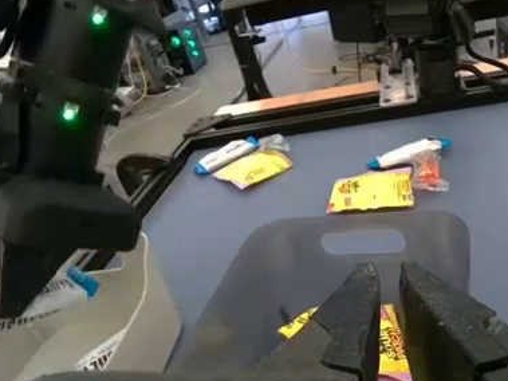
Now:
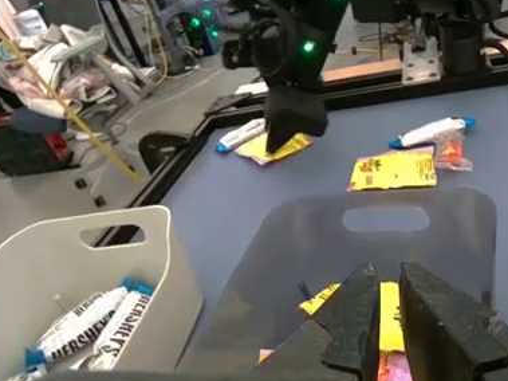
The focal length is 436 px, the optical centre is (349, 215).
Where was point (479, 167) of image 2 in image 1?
[455, 187]
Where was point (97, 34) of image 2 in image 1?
hidden
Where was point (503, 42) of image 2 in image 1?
[477, 64]
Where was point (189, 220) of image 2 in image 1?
[167, 245]
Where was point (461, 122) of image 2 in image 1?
[437, 143]
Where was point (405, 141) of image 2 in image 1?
[383, 162]
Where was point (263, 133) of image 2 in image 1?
[242, 156]
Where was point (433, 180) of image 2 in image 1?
[410, 201]
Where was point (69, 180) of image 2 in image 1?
hidden
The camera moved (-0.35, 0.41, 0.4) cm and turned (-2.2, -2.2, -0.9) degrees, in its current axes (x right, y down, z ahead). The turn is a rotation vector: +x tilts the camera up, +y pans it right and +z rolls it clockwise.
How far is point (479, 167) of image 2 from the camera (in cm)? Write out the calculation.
Match in image 1: (455, 187)
Lens distortion: small
With the camera's turn undone = (455, 187) rotated by (2.2, 2.2, 0.9) degrees = (474, 172)
Shift in x = 474 − 479 = -5 px, too small to triangulate
Depth by eye ≈ 41.6 cm
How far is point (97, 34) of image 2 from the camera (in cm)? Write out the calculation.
Match in image 1: hidden, so can't triangulate
Depth by eye ≈ 224.5 cm
